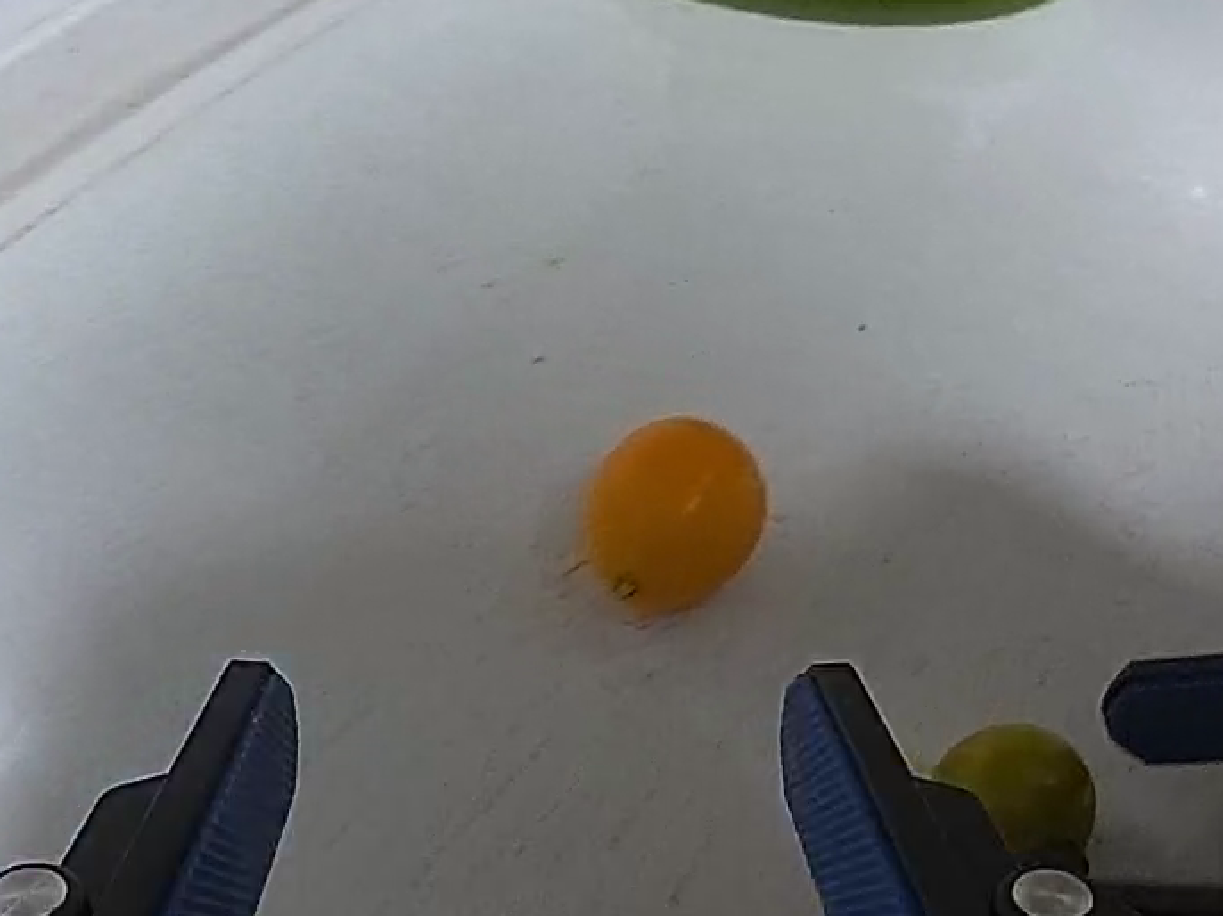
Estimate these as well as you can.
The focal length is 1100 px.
Camera-to-orange at (674,512) range in inches? 7.5
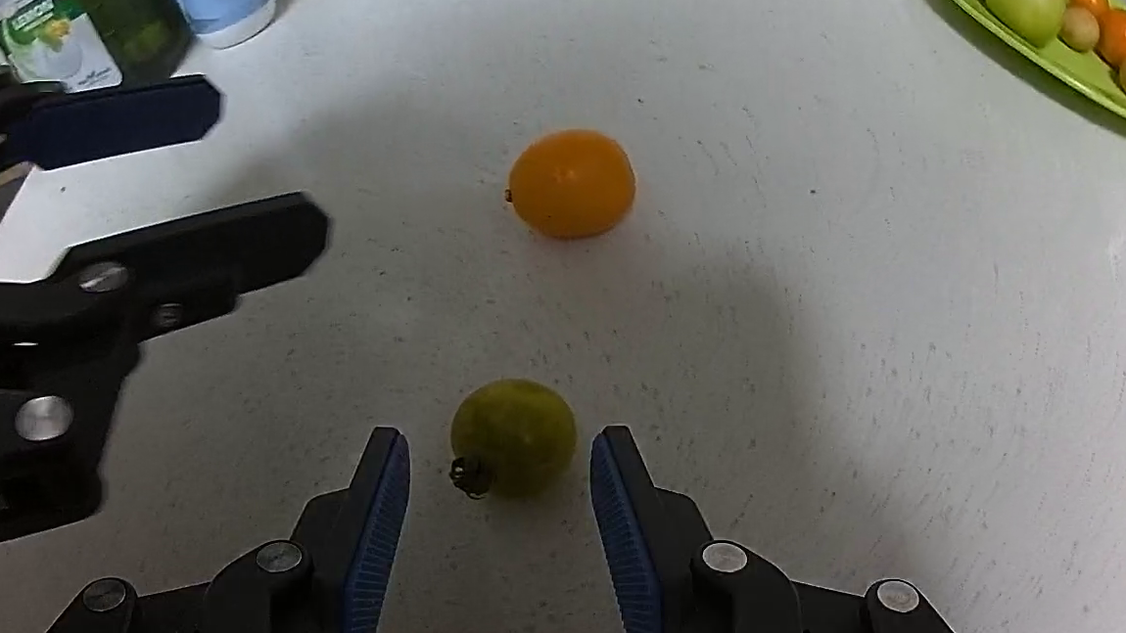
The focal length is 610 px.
Camera-to-small orange fruit at (575,184) range in inches? 6.7
